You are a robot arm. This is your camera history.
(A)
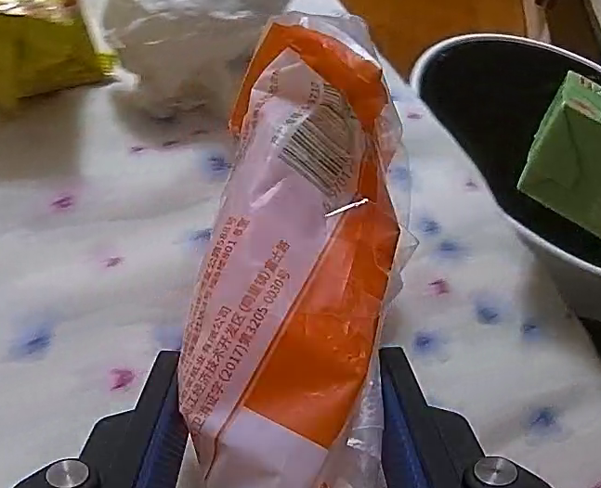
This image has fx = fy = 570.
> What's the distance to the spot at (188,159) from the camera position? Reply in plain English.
Maybe 21 cm.
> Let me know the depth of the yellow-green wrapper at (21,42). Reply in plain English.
The camera is 18 cm from the yellow-green wrapper at (21,42).
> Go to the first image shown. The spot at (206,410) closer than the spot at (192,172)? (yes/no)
yes
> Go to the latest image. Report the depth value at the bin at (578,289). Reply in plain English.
23 cm, roughly.
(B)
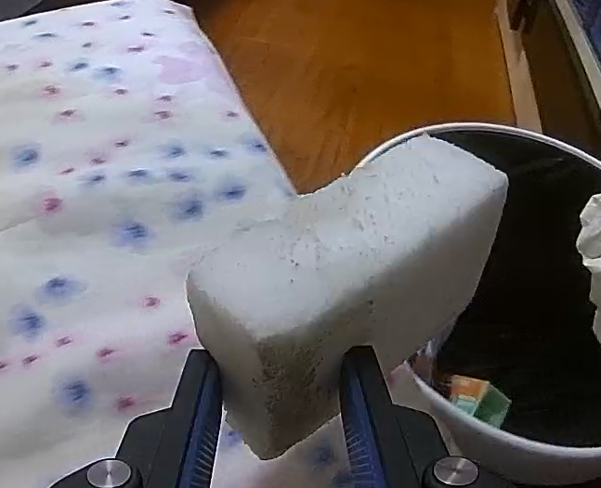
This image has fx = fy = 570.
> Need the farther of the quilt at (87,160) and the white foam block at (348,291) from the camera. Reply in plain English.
I think the quilt.
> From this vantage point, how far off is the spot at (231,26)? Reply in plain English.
133 cm, roughly.
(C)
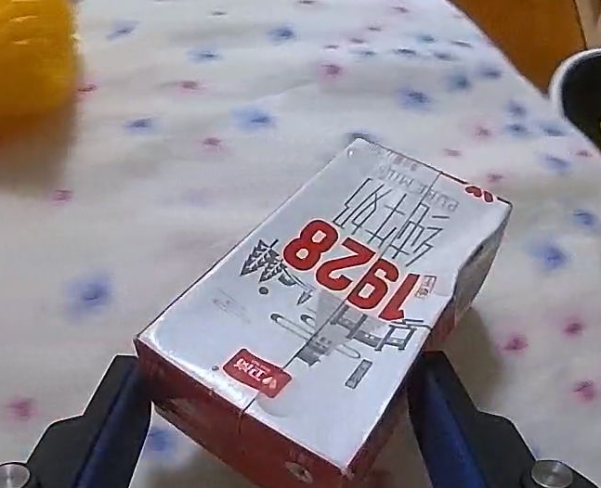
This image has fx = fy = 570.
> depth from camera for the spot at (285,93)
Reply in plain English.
Close to 22 cm.
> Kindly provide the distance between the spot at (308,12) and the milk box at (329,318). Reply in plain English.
Best guess: 20 cm.
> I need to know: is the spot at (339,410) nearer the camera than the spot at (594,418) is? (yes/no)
yes
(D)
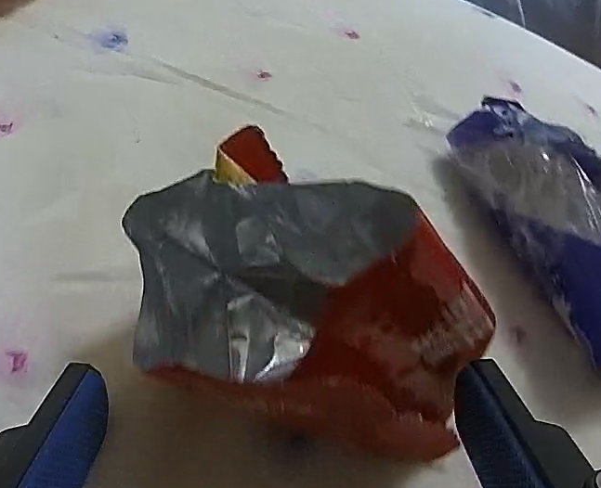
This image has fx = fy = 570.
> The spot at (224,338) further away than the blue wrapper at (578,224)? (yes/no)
no
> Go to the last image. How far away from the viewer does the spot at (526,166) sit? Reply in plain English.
Somewhere near 17 cm.
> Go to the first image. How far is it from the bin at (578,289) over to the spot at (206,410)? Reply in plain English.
Best guess: 19 cm.
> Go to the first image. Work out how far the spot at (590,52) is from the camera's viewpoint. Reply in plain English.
Somewhere near 80 cm.
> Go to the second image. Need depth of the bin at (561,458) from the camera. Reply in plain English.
Maybe 18 cm.
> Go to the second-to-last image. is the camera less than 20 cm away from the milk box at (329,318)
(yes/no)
yes
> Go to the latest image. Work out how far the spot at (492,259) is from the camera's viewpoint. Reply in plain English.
18 cm.
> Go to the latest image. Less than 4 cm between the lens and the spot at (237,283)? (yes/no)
no
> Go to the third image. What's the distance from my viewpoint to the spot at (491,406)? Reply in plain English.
I'd say 15 cm.
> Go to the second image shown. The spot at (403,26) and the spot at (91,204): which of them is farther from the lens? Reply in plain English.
That's the spot at (403,26).
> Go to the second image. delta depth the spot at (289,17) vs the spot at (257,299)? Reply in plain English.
About 129 cm further away.
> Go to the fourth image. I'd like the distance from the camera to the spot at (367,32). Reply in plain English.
That's 25 cm.
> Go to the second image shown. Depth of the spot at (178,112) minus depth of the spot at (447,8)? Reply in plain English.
Depth difference is -131 cm.
